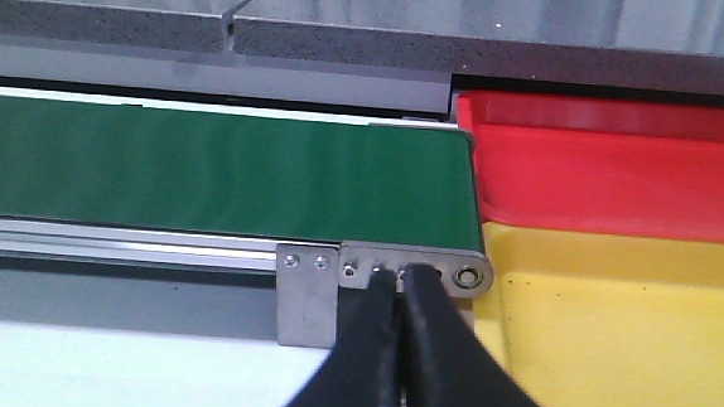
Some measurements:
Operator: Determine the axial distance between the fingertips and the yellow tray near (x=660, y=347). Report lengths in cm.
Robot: 20.2 centimetres
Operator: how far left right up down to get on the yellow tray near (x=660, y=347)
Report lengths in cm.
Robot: right by 14.6 centimetres and down by 16.5 centimetres
